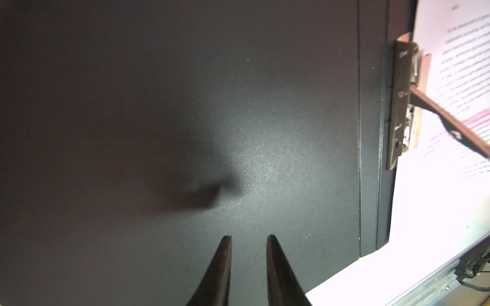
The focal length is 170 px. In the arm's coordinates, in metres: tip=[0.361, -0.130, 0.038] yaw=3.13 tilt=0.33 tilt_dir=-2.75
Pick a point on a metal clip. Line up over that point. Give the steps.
Metal clip: at (402, 106)
Going straight down, the gripper lands at: (232, 216)
Offset right in the image ≈ 0.137 m
Offset up in the image ≈ 0.066 m
Image right, in the arm's axes = (cos(yaw), sin(yaw)) = (cos(3.13), sin(3.13)) = (-1.000, 0.012)
Image up, in the arm's axes = (-sin(yaw), cos(yaw)) = (-0.012, -1.000)
Move = offset right × image right + offset up × image up = 0.137 × (-1.000, 0.012) + 0.066 × (-0.012, -1.000) = (-0.138, -0.064) m
Goal = tip + move = (0.361, -0.130) + (-0.138, -0.064) = (0.223, -0.194) m
Distance to move = √((-0.138)² + (-0.064)²) = 0.152 m
Lined up before the move (within 0.02 m)? 0.152 ≥ 0.02, so no
